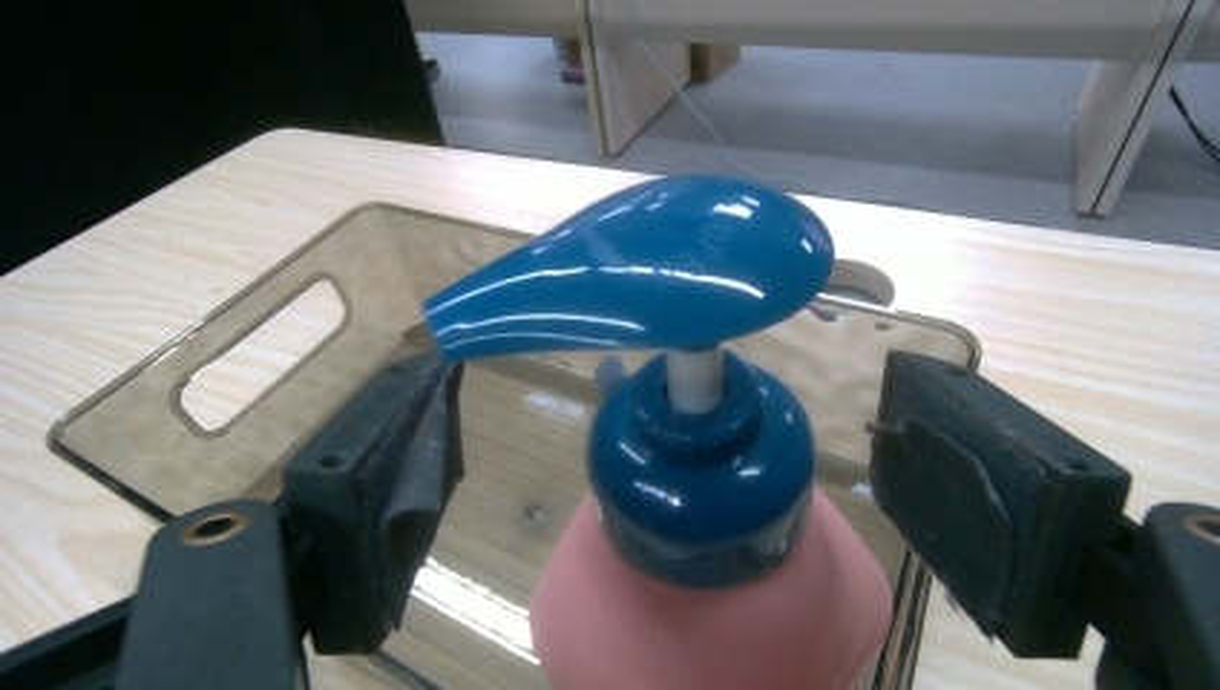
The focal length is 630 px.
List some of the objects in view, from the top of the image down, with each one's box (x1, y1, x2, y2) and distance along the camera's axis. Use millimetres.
- brown cardboard box: [691, 43, 739, 83], 2186 mm
- white desk: [0, 132, 1220, 687], 275 mm
- pink pump bottle: [426, 178, 892, 690], 94 mm
- transparent brown plastic tray: [49, 204, 981, 687], 316 mm

